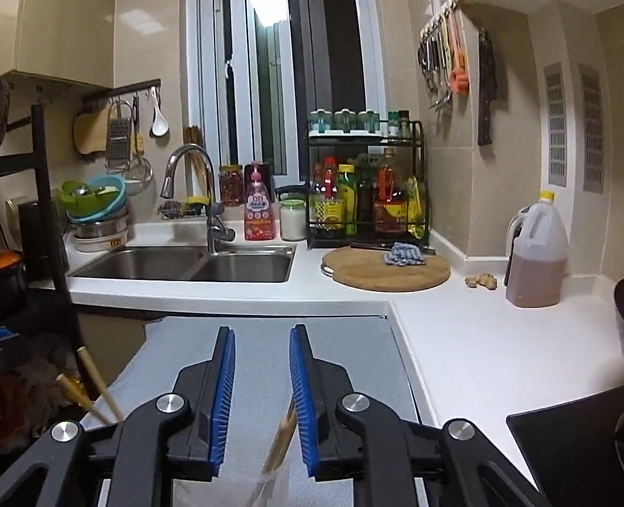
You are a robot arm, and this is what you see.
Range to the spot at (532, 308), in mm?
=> Around 663 millimeters
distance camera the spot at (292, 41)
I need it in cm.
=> Around 120.3 centimeters
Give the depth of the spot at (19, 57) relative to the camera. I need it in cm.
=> Around 60.5 centimeters
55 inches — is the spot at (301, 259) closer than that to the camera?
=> Yes
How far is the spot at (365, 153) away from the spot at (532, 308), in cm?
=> Around 77.2 centimeters
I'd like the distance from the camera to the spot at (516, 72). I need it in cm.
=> Around 68.7 centimeters
